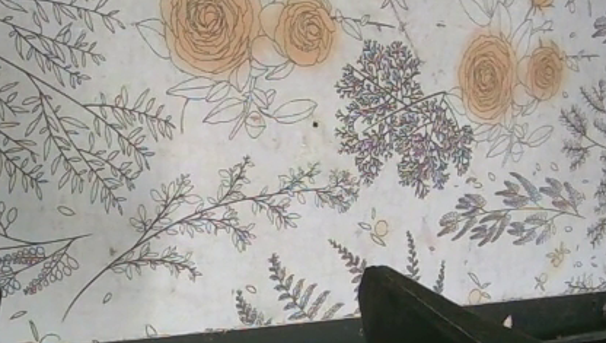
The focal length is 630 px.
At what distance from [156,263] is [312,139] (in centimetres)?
7.9

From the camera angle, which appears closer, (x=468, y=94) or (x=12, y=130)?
(x=12, y=130)

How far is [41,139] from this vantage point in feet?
0.611

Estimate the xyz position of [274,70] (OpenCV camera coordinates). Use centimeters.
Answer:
(-1.2, -3.7, 23.7)

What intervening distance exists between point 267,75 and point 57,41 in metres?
0.079

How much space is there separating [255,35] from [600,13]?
8.40 inches

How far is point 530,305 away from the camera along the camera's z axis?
1.174 ft

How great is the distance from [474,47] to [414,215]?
3.19 inches

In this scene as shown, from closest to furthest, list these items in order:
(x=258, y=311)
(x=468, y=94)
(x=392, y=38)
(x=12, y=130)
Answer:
(x=12, y=130), (x=258, y=311), (x=392, y=38), (x=468, y=94)

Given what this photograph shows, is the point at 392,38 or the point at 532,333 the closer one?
the point at 392,38

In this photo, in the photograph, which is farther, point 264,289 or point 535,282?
point 535,282

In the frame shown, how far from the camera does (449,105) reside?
29.5 centimetres

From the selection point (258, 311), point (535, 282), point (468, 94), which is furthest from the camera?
point (535, 282)

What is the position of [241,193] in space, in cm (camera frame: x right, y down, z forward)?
(-2.4, 0.8, 23.3)

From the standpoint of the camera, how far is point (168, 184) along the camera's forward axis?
214 millimetres

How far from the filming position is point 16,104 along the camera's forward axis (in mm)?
181

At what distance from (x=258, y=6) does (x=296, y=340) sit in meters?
0.133

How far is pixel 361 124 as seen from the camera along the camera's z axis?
0.870 feet

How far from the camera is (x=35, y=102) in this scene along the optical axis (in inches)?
7.25

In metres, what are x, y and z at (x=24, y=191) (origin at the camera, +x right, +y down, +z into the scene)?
(-0.087, 0.006, 0.184)

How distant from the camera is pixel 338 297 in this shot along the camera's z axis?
0.872 feet

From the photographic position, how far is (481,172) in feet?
1.024

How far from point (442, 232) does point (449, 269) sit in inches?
0.73
